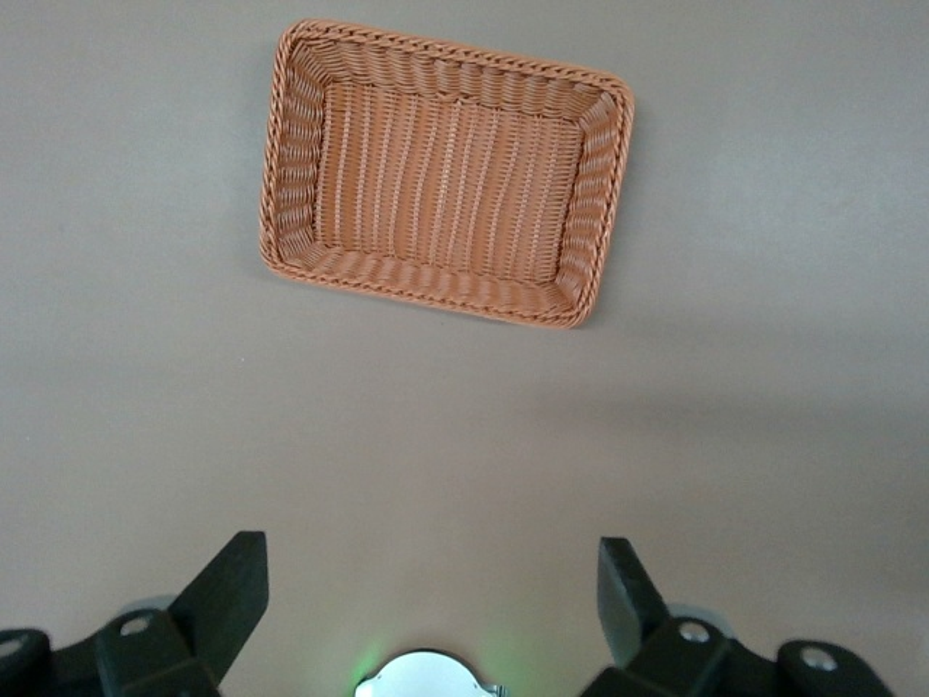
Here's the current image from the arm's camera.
The width across the brown woven wicker basket works out to 340 mm.
By my estimate, the brown woven wicker basket is 596 mm from the camera.
